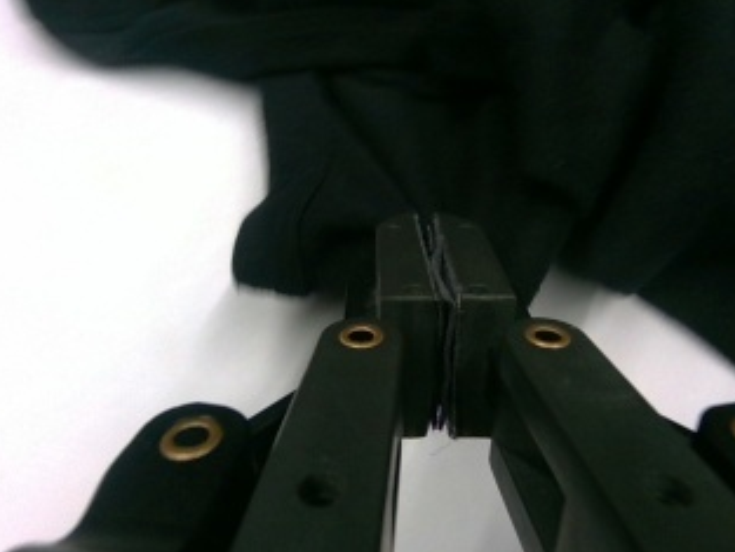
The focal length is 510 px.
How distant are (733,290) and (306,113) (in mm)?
151

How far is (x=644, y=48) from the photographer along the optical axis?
5.58 inches

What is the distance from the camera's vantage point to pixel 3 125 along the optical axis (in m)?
0.206

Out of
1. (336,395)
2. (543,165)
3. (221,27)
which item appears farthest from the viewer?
(221,27)

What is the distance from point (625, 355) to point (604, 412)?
0.390 feet

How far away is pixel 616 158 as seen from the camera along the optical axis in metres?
0.148

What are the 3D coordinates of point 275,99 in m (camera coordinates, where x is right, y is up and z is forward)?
(-0.032, 0.062, 0.180)

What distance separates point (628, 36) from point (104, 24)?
0.635ft

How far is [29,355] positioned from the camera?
0.553 feet

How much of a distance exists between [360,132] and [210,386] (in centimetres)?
9.5

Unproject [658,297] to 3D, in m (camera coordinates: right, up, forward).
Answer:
(0.096, -0.007, 0.164)

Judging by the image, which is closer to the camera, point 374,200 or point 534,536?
point 534,536

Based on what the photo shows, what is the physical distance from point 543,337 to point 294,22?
0.153 m

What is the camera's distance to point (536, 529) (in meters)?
0.071

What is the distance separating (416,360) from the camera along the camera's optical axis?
88 millimetres

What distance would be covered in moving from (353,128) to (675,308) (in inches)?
4.80

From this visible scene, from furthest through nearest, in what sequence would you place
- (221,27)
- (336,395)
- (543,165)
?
(221,27)
(543,165)
(336,395)

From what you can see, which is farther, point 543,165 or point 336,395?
point 543,165

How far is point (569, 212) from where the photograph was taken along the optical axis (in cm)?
15.0

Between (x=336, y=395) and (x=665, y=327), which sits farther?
(x=665, y=327)

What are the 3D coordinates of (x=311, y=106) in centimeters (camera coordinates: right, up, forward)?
(-1.9, 5.8, 17.4)

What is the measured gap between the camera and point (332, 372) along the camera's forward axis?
7.0 centimetres

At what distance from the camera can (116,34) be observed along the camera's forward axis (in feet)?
0.668
